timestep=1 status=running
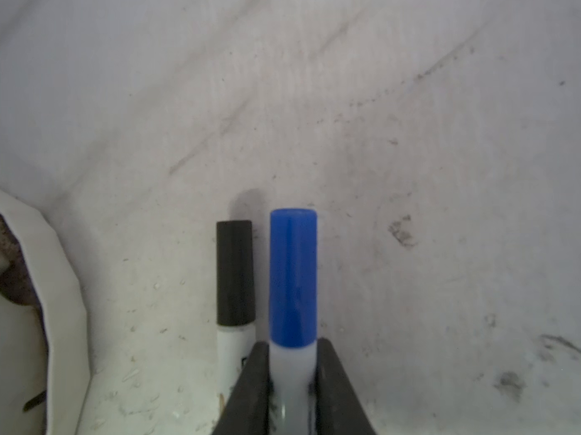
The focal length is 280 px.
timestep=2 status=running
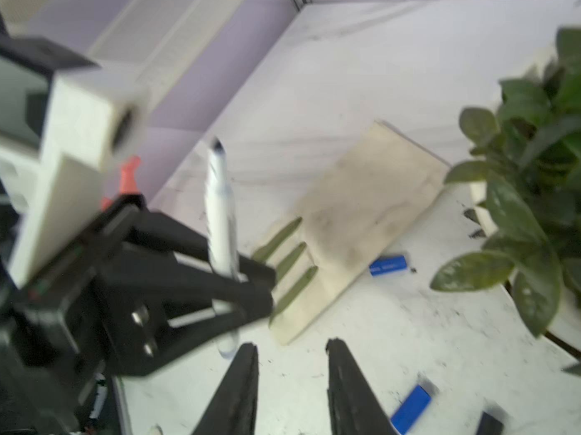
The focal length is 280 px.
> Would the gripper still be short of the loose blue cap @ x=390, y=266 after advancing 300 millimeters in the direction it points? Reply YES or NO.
NO
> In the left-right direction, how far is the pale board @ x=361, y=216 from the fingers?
Right 82 millimeters
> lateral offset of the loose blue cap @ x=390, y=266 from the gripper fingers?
Right 101 millimeters
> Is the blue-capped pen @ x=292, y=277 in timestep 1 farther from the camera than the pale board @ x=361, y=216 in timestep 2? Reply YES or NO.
NO
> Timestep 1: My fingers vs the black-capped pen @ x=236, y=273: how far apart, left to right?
Left 17 millimeters
